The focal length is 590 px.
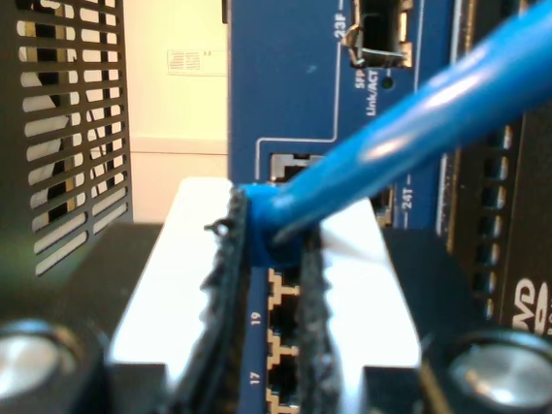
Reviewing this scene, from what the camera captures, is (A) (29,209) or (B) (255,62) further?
(A) (29,209)

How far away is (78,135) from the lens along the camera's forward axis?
42.2 centimetres

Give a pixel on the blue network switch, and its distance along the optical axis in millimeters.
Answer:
[283, 60], 120 millimeters

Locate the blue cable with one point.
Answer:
(438, 109)

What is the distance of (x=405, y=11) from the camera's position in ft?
0.383

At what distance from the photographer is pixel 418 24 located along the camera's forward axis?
0.385 feet

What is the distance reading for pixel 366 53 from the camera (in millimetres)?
118

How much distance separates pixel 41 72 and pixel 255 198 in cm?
30.5

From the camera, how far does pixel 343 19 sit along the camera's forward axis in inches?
4.63

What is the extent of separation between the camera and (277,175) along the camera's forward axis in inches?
4.99

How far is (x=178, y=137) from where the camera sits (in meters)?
2.403

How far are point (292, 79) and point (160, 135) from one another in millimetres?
2336

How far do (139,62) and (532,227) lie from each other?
2.379 metres

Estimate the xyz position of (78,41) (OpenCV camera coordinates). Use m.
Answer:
(-0.138, -0.116, 0.417)

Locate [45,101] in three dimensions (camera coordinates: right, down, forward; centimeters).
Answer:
(-14.2, -6.5, 37.0)

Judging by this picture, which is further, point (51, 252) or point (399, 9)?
point (51, 252)

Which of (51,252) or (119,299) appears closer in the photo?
(119,299)

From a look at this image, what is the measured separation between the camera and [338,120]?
12.3cm

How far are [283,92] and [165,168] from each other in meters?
2.344
